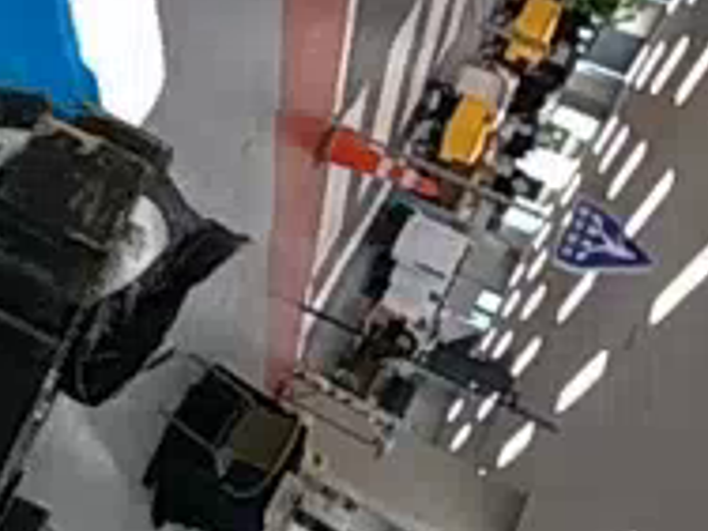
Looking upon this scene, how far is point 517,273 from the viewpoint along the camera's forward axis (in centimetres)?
911.6

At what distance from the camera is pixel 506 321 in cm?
902.6

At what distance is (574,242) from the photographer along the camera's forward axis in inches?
187.98

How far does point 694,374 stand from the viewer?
17.117 feet

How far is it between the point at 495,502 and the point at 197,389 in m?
3.20

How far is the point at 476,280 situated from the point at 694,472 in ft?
14.93

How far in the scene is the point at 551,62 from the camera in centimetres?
961.5

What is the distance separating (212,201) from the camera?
12.184 feet

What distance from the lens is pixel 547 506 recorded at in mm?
6240

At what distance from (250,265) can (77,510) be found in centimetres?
174.8

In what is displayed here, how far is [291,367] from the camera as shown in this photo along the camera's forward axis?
7.62 meters

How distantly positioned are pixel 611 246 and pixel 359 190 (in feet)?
8.91

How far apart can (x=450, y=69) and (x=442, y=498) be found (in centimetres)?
428.1

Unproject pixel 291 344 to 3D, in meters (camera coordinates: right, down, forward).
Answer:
(-0.584, 0.699, 7.412)

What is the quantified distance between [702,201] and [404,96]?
238.9 cm

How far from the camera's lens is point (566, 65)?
9.61m

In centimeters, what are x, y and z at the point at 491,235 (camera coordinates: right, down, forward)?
(139.7, -34.3, 911.6)

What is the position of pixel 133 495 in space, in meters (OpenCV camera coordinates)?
(-1.325, 1.380, 4.845)
